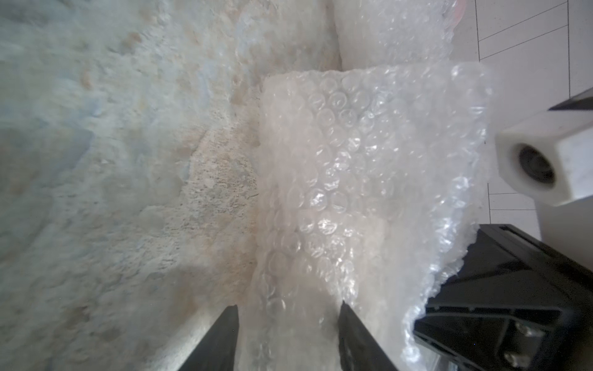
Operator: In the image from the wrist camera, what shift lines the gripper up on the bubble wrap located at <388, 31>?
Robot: right 0.068 m, then up 0.115 m
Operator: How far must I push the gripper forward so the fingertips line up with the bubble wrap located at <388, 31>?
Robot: 0.115 m
